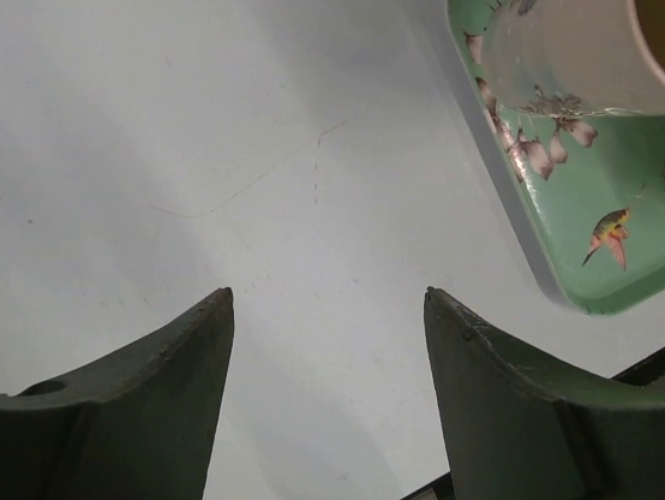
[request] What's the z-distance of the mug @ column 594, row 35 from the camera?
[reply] About 174 millimetres.
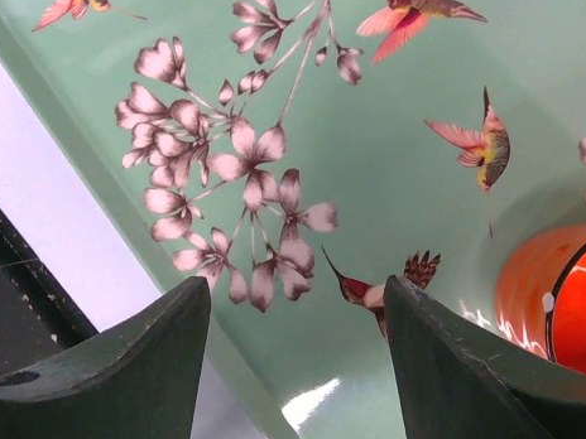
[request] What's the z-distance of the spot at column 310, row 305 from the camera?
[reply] About 289 millimetres.
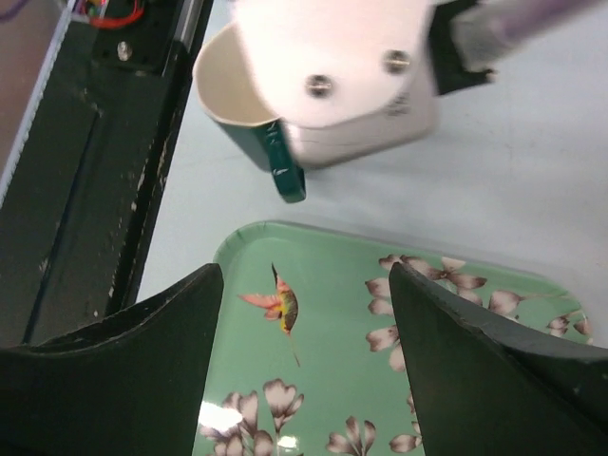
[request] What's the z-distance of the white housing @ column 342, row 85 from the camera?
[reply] About 91 millimetres.
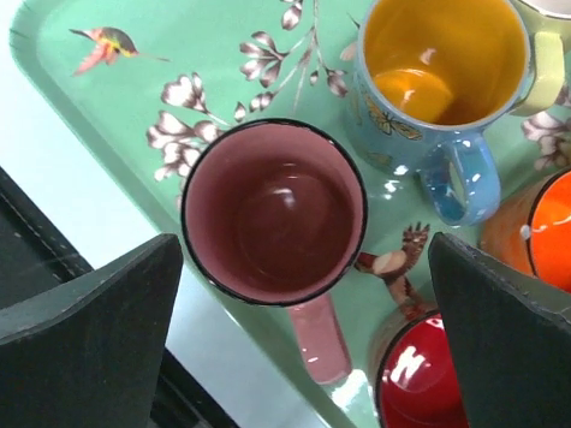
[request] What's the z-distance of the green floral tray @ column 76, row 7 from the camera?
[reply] About 370 millimetres.
